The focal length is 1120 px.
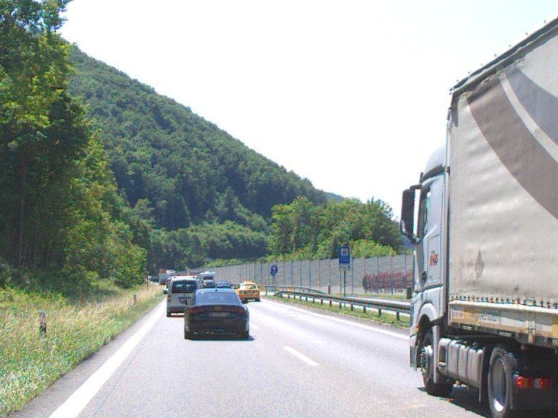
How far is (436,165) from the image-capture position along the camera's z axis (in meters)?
16.4

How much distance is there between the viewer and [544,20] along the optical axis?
11382 millimetres

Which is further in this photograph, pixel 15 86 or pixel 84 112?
pixel 84 112

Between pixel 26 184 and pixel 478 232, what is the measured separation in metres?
65.3

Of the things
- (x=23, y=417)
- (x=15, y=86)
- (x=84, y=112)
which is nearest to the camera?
(x=23, y=417)

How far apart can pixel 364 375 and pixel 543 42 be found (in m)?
9.27

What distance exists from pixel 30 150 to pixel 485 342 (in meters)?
64.2

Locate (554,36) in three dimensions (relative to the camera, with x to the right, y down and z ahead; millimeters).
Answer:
(2670, -1597, 11158)

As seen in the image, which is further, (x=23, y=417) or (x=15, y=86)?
(x=15, y=86)

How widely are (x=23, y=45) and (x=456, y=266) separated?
2182 inches

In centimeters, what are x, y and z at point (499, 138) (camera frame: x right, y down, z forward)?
(250, -76, 1295)

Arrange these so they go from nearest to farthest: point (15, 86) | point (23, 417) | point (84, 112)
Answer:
point (23, 417)
point (15, 86)
point (84, 112)

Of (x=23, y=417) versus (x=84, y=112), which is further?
(x=84, y=112)

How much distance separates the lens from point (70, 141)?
243 feet

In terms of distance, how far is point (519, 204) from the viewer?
12.0 meters

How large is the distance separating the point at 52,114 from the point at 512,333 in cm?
6450

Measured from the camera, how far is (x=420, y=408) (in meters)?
14.2

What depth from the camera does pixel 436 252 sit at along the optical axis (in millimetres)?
16024

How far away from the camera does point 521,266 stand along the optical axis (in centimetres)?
1201

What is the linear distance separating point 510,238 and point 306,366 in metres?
9.53

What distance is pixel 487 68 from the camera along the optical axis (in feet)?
43.5

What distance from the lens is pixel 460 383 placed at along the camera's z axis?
48.0 feet

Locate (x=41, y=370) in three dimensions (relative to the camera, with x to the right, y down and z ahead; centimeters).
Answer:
(-371, 241, 1716)
